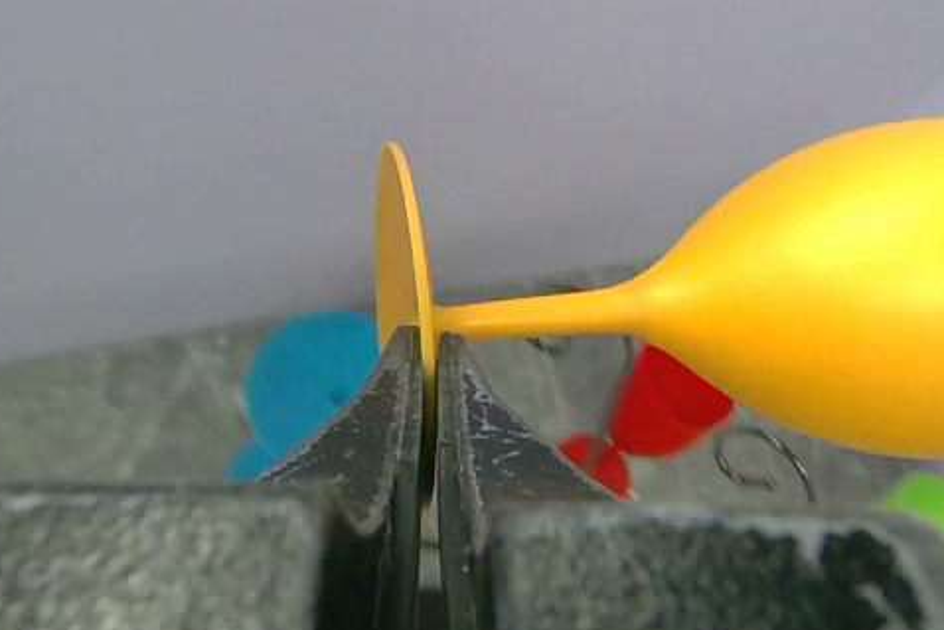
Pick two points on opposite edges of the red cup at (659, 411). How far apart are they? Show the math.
Physical size ~ 6.3 cm
Edges: (627, 389), (698, 439)
Apparent size = sqrt((698 - 627)**2 + (439 - 389)**2) = 87 px
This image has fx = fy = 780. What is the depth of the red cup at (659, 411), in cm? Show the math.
Distance from the camera = focal length * physical size / apparent size = 780 * 6.3 / 87 = 56.5 cm
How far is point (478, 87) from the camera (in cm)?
59.2
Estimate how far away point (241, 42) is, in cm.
48.3
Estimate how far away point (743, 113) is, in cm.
74.6
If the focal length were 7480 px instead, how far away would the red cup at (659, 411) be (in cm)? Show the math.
Distance from the camera = focal length * physical size / apparent size = 7480 * 6.3 / 87 = 541.7 cm
